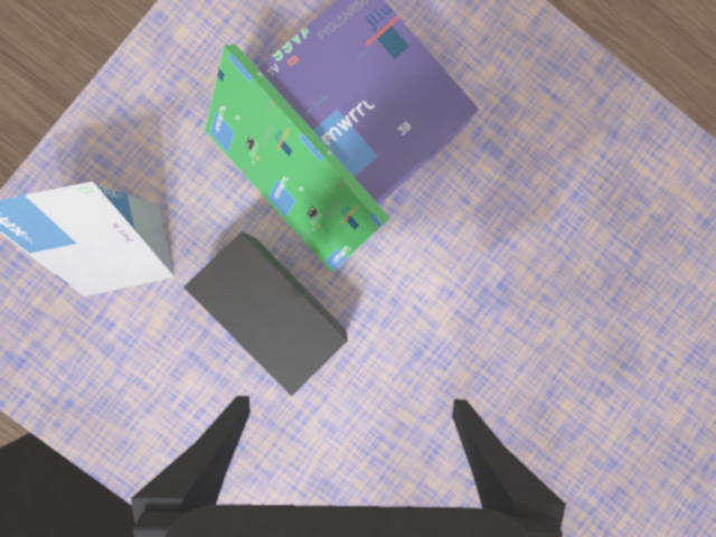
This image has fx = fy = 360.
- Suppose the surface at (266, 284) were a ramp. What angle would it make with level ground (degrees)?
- 0°
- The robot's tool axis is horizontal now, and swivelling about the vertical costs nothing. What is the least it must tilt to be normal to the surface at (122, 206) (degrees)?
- 0°
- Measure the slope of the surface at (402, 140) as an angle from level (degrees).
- 0°
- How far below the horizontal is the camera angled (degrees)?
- 87°
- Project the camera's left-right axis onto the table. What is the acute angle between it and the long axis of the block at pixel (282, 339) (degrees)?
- 46°
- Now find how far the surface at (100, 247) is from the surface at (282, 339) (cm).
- 14.4 cm
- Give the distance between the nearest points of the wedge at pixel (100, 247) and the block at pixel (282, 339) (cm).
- 2.6 cm
